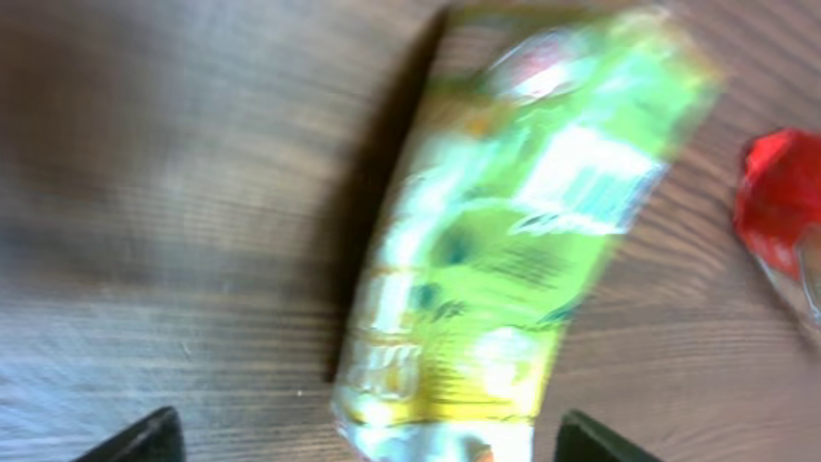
> How far to the side of the end effector does the packet @ 570,89 lie, in centimetres? Format: JSON Count right as positive.
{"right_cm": 4.4}
> How far to go forward till I'm level with the packet @ 570,89, in centimetres? Format: JSON
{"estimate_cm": 3.6}
> For the tool to point directly at the packet @ 570,89, does it move up or down in the camera picture? Format: JSON
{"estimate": "up"}
